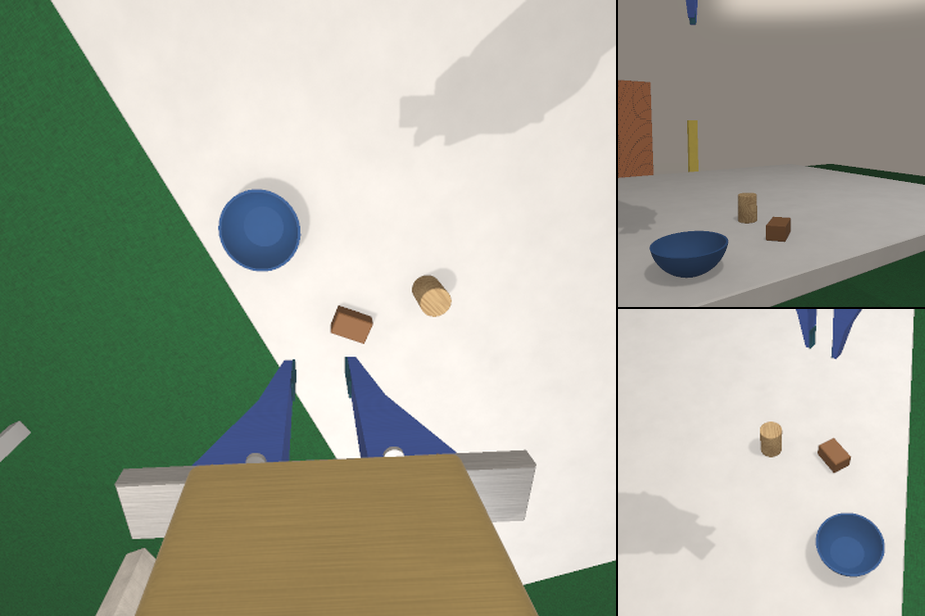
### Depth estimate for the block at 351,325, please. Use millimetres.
472 mm

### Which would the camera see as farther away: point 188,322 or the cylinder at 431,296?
Point 188,322

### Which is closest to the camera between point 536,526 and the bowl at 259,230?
The bowl at 259,230

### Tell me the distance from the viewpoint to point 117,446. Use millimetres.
1407 mm

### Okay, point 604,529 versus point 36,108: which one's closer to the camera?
Point 604,529

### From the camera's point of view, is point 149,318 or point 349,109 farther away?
Point 149,318

